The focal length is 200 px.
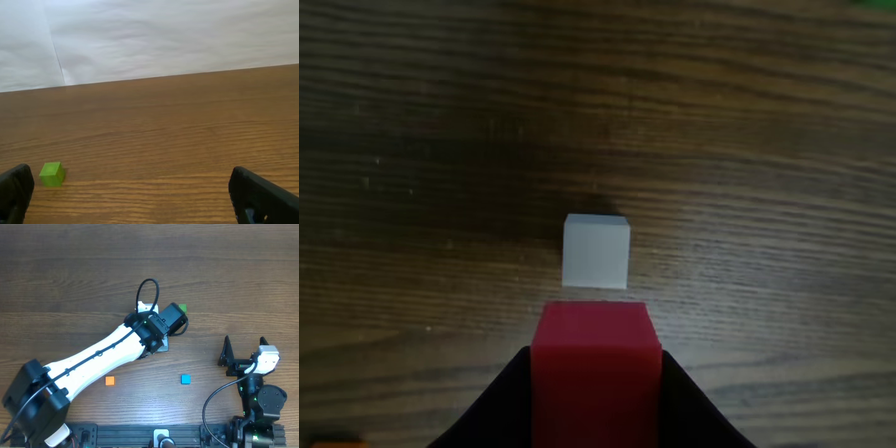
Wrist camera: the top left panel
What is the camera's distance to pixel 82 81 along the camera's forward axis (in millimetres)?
638

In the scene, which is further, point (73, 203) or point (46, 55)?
point (46, 55)

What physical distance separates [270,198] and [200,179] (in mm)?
242

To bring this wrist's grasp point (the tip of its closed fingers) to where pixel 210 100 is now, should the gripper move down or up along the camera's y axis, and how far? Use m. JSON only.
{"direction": "up", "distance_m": 0.057}

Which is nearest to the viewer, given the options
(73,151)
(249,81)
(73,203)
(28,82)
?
(73,203)

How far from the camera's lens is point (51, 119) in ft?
1.551

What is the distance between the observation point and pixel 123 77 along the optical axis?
25.21 inches

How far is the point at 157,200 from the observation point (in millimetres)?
281

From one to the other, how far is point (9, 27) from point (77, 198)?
527 millimetres

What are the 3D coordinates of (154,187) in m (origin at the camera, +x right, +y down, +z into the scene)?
(0.006, 0.111, 0.298)

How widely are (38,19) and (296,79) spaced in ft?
2.313

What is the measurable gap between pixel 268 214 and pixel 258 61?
66.5 centimetres

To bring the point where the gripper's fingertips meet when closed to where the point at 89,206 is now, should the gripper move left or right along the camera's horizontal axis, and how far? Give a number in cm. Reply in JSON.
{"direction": "left", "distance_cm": 7.3}

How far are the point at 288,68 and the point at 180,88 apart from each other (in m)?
0.326

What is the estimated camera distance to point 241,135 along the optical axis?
1.271 feet

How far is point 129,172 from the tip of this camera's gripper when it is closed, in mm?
236

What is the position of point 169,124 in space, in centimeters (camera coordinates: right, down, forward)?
(4.0, 2.7, 43.0)

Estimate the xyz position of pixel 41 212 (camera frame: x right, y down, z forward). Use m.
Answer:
(-0.150, 0.140, 0.268)

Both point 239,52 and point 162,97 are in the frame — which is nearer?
point 162,97

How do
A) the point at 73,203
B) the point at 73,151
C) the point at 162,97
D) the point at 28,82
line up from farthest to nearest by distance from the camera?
the point at 28,82 > the point at 162,97 > the point at 73,151 > the point at 73,203

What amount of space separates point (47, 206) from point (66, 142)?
0.472 ft

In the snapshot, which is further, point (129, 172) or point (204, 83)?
point (204, 83)

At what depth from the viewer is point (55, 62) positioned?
599 mm

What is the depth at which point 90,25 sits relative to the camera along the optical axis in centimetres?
55.2

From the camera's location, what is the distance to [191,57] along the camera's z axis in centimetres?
62.3

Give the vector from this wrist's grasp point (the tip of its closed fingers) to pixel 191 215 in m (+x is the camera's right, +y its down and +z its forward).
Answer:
(0.061, 0.099, 0.161)

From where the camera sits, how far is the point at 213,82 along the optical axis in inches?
23.05
